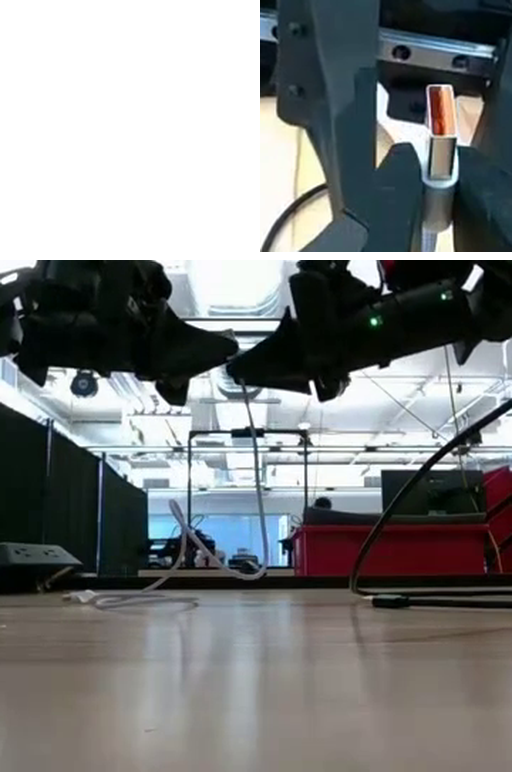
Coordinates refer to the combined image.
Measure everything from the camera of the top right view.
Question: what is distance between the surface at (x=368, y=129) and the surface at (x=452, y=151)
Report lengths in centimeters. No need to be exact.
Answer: Roughly 4 centimeters.

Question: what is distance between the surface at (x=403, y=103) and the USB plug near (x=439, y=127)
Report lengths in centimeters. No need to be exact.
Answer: Roughly 9 centimeters.

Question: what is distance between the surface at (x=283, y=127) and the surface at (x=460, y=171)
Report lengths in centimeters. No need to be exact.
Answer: Roughly 48 centimeters.

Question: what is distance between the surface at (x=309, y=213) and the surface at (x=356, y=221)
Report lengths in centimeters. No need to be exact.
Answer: Roughly 38 centimeters.

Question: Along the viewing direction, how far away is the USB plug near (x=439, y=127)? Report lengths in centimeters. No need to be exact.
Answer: Roughly 10 centimeters.

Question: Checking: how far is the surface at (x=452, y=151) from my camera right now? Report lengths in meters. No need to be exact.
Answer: Roughly 0.10 meters.

